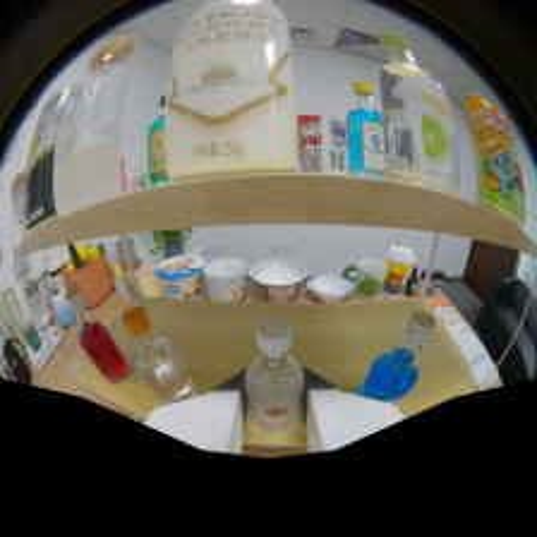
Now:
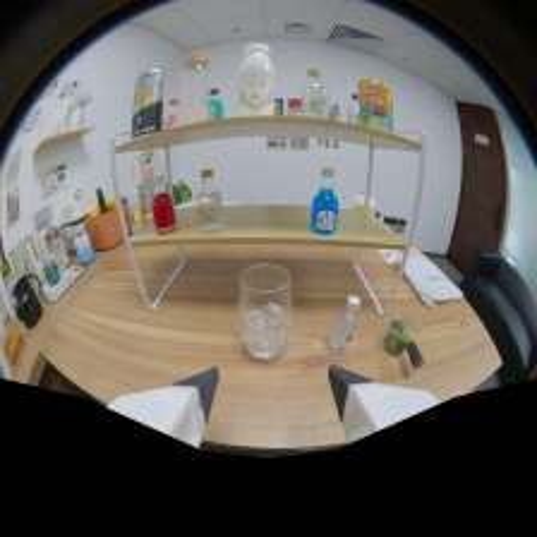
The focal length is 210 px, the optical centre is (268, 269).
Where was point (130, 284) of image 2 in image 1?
hidden
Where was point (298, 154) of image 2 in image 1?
hidden
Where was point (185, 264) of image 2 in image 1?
hidden
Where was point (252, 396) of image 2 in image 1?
out of view
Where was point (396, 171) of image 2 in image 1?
hidden
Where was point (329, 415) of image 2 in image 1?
out of view
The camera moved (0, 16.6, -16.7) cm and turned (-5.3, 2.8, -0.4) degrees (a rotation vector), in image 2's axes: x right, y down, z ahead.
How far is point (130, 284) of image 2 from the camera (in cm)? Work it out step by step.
In image 1: hidden, so can't triangulate
Estimated depth ≈ 46.6 cm
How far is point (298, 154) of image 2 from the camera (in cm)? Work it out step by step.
In image 1: hidden, so can't triangulate
Estimated depth ≈ 178.8 cm
